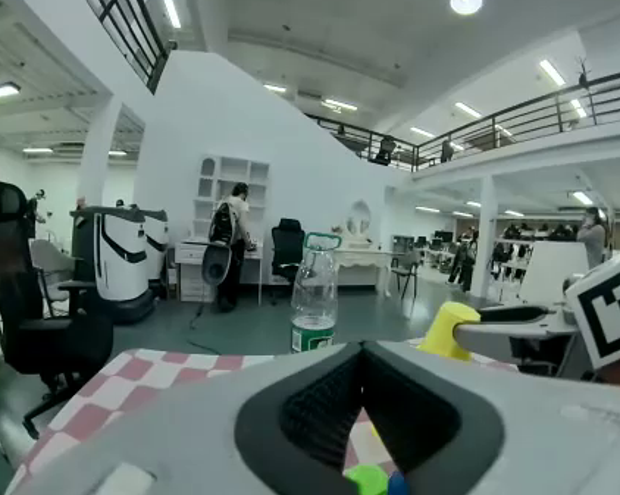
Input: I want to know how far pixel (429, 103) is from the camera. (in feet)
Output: 15.5 feet.
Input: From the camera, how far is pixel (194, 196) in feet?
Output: 9.7 feet.
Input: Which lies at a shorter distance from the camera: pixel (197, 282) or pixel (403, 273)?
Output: Pixel (197, 282).
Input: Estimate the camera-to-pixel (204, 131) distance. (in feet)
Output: 9.7 feet.
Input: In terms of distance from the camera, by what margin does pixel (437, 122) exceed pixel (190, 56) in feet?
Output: 12.3 feet.
